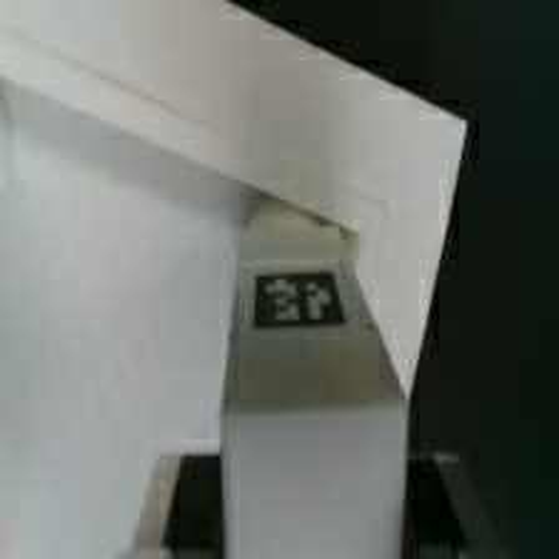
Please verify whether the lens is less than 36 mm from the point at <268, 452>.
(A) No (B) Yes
(A) No
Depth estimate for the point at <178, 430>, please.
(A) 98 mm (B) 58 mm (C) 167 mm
(C) 167 mm
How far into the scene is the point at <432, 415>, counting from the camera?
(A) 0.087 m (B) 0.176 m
(B) 0.176 m
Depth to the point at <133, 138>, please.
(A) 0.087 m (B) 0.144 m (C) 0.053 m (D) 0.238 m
(B) 0.144 m
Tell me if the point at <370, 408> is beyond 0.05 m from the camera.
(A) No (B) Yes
(B) Yes
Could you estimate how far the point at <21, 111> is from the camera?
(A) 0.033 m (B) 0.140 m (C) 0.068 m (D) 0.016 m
(B) 0.140 m
